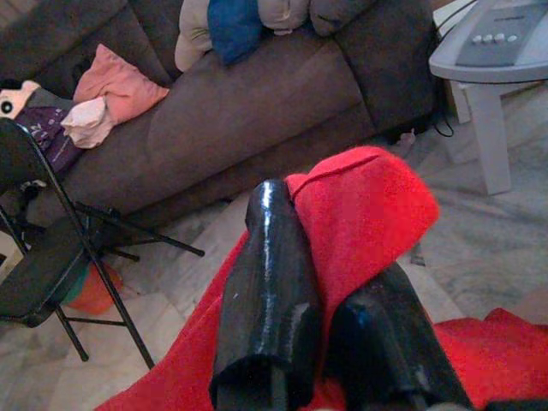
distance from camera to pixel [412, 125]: 97.7 centimetres
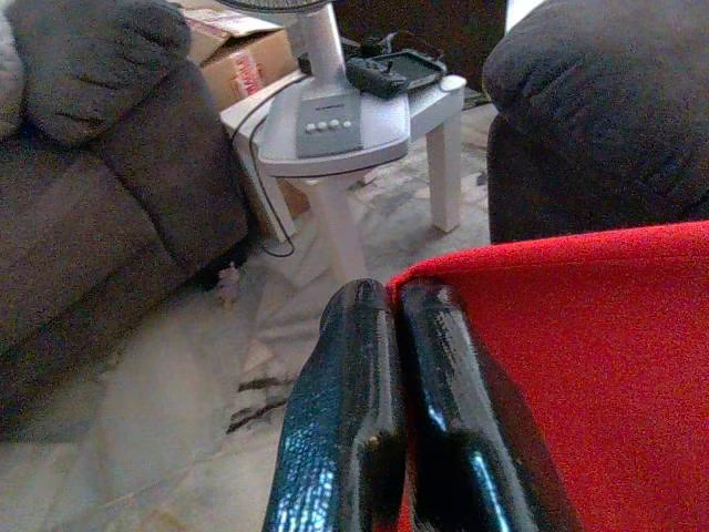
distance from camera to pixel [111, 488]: 75.4 centimetres
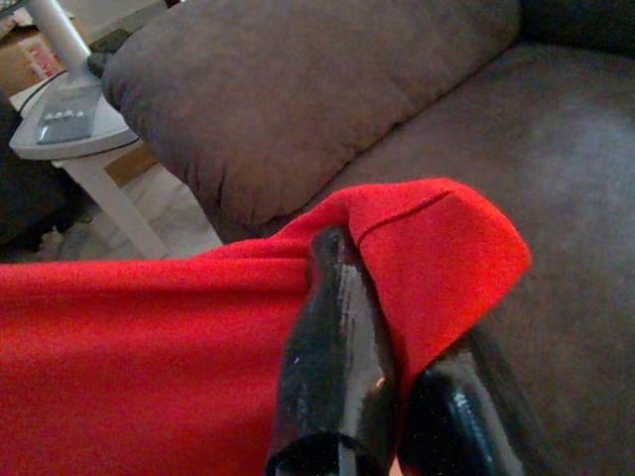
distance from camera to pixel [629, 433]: 27.3 centimetres
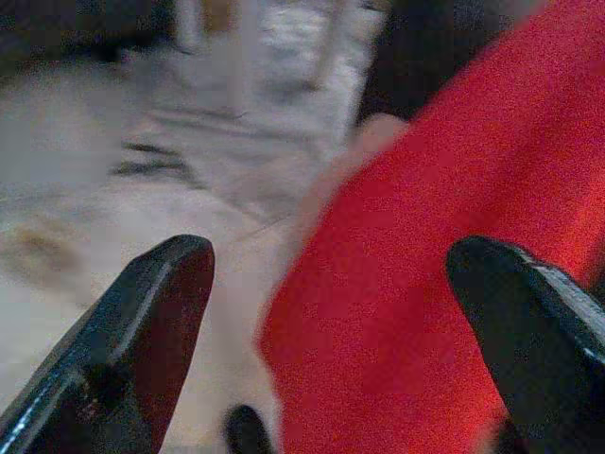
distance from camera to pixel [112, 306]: 6.5 centimetres
